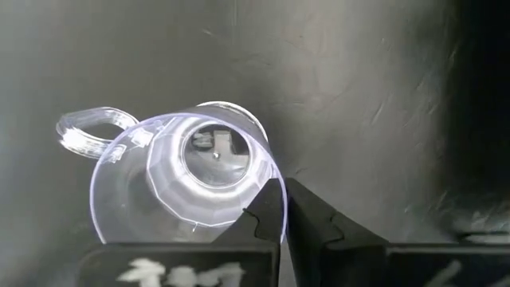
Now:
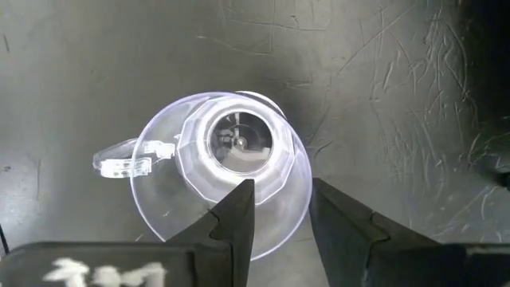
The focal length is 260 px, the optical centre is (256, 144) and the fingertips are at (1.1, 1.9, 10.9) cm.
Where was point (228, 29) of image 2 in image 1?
[236, 31]
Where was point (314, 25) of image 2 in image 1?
[320, 50]
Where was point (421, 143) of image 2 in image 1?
[397, 186]
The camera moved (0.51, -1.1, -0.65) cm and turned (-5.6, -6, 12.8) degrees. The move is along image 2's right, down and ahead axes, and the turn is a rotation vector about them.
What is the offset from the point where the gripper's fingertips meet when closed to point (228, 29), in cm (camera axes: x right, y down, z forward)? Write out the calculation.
Match in image 1: (236, 31)
Lens distortion: small
Corrected for the turn = (236, 31) rotated by (5.6, 6, -12.8) degrees = (234, 5)
Shift in y = 5 - 29 = -24 px
Pixels from centre = 5 - 144 = -139 px
Depth = (focal length * move down - pixels from centre * move ahead) / shift = (260 * (-1.1) - (-139) * (-0.65)) / (-24) = (-286 - 90.35) / (-24) = -376.35 / (-24) = 15.7 cm
Right of the camera = (x - centre x) * depth / focal length = (228 - 256) * 15.7 / 260 = -1.7 cm
Down from the camera = (y - centre y) * depth / focal length = (29 - 144) * 15.7 / 260 = -6.9 cm
Offset = (right, down, depth) - fingertips = (-1.7, -6.9, 15.7) - (1.1, 1.9, 10.9) = (-2.8, -8.8, 4.8) cm
Between the fingers? no
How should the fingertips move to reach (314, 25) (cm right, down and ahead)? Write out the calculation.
Match in image 1: (320, 50)
Lens distortion: small
Corrected for the turn = (320, 50) rotated by (5.6, 6, -12.8) degrees = (326, 1)
Shift in y = 1 - 25 = -24 px
Pixels from centre = 1 - 144 = -143 px
Depth = (focal length * move down - pixels from centre * move ahead) / shift = (260 * (-1.1) - (-143) * (-0.65)) / (-24) = (-286 - 92.95) / (-24) = -378.95 / (-24) = 15.8 cm
Right of the camera = (x - centre x) * depth / focal length = (314 - 256) * 15.8 / 260 = 3.5 cm
Down from the camera = (y - centre y) * depth / focal length = (25 - 144) * 15.8 / 260 = -7.2 cm
Offset = (right, down, depth) - fingertips = (3.5, -7.2, 15.8) - (1.1, 1.9, 10.9) = (2.4, -9.1, 4.9) cm
Between the fingers? no
